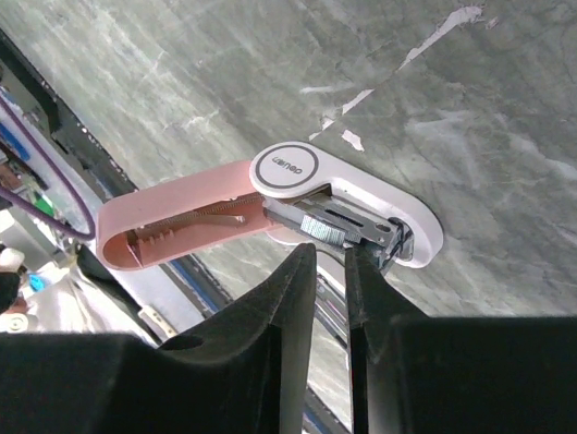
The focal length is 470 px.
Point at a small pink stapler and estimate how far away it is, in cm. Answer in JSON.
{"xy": [294, 195], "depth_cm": 15.5}
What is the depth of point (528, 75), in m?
0.098
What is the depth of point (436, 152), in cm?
12.9
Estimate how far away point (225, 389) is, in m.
0.047
